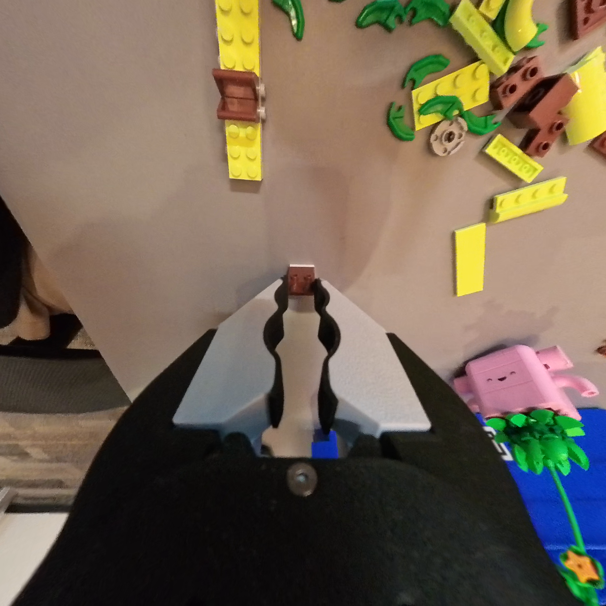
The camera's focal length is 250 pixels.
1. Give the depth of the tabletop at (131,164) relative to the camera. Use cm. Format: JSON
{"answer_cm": 13.5}
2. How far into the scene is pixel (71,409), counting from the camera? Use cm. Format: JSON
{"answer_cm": 28.5}
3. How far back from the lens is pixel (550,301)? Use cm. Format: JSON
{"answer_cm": 18.0}
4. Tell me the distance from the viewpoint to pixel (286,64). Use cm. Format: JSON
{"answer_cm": 11.3}
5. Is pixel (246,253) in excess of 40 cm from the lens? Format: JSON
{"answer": false}
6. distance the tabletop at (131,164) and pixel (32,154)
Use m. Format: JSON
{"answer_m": 0.050}
